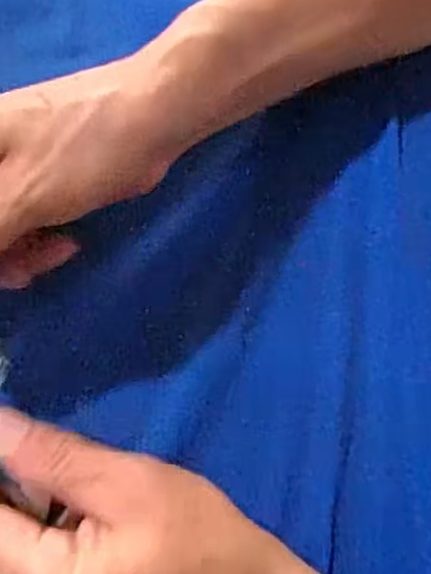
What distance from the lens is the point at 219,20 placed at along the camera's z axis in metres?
0.28

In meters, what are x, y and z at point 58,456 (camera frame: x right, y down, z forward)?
(-0.059, 0.062, 0.253)

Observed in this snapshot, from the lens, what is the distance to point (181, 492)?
253mm

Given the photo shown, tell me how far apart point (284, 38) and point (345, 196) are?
0.305 ft

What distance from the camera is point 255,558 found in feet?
0.83

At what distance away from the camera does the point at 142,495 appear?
9.70 inches

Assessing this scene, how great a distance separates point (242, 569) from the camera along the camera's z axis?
0.814 feet

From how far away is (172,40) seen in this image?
0.901ft

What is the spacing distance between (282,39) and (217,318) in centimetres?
13.8

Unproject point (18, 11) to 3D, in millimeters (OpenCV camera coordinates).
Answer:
(-111, -155, 355)

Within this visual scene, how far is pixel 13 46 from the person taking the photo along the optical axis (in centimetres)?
35.2

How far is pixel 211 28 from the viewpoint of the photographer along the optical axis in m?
0.28

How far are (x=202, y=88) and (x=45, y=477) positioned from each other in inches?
6.64

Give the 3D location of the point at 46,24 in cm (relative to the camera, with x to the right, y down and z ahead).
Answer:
(-9.5, -14.8, 35.7)

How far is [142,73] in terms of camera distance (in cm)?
26.8
